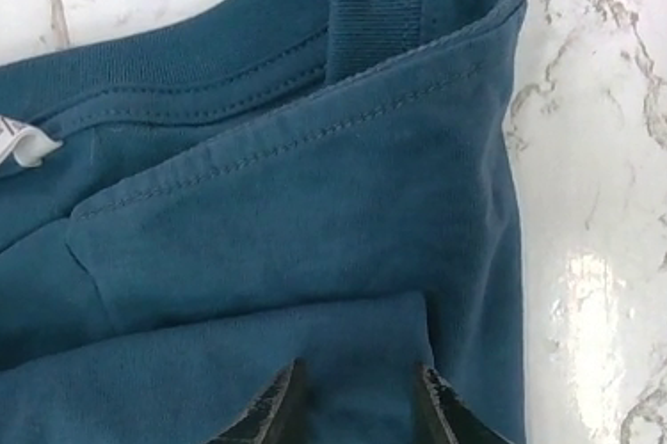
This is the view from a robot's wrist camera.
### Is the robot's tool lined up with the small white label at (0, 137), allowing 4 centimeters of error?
Nope

